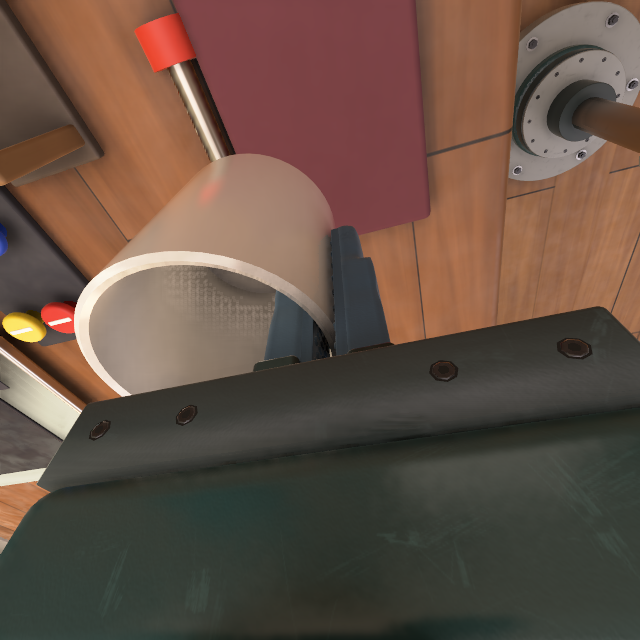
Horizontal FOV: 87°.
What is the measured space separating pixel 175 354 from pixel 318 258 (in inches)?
3.18

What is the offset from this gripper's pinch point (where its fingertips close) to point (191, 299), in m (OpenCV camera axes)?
(-0.069, 0.020, 0.021)

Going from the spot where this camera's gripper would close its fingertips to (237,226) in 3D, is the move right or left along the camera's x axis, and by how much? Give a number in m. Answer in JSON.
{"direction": "left", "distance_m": 0.028}

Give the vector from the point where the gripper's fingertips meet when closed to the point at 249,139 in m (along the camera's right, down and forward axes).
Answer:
(-0.059, -0.111, 0.114)

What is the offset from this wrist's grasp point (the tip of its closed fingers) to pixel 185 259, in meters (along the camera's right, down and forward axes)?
(-0.038, 0.016, -0.066)

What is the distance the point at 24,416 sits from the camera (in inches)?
19.38

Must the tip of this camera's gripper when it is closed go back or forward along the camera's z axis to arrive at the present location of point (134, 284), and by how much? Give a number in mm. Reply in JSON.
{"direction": "back", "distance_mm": 21}

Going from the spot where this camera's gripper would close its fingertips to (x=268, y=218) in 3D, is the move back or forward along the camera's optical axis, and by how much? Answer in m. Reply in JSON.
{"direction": "back", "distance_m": 0.042}

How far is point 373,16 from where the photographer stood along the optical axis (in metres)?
0.22

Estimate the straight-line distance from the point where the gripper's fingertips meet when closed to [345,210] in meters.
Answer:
0.17

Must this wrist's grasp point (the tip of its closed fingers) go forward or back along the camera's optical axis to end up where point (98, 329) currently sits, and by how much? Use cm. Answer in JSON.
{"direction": "back", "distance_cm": 4.0}

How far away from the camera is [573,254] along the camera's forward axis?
118.4cm

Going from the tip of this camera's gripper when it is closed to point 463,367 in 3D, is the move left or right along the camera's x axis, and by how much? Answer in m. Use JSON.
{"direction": "right", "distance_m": 0.021}

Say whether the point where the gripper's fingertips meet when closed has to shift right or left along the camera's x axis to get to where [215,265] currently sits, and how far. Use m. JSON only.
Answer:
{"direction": "left", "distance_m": 0.030}

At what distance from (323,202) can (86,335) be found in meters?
0.11

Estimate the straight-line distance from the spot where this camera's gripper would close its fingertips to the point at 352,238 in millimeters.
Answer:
21

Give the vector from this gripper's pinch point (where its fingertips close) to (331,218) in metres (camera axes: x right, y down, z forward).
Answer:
(0.001, -0.018, 0.012)

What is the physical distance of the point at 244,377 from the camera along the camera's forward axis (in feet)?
0.23

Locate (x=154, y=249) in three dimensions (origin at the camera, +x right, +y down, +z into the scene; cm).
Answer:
(-4.2, -1.8, 8.6)

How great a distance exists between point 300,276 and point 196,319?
9.2 cm
